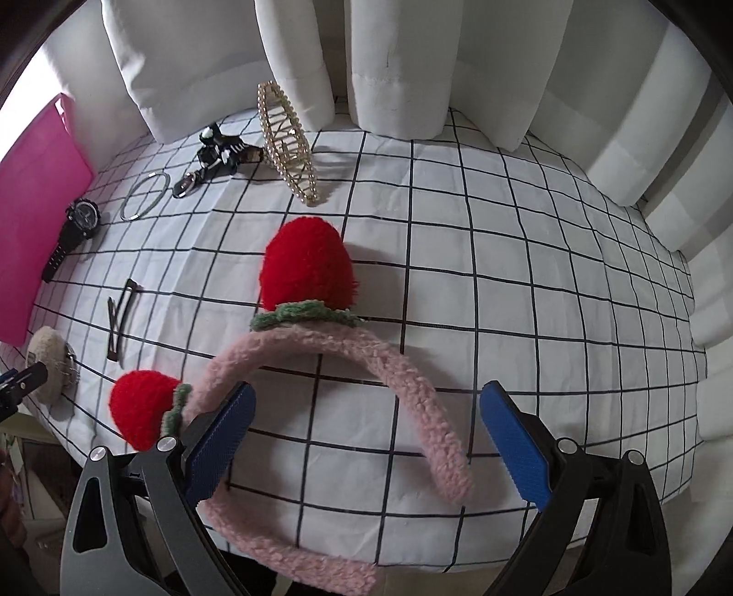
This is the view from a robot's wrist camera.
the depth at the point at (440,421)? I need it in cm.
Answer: 13.2 cm.
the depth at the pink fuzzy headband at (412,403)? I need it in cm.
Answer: 13.7 cm.
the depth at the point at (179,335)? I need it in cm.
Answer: 16.5 cm.
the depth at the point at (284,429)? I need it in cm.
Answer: 14.7 cm.
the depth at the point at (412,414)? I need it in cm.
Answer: 13.7 cm.
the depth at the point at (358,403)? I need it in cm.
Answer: 15.3 cm.
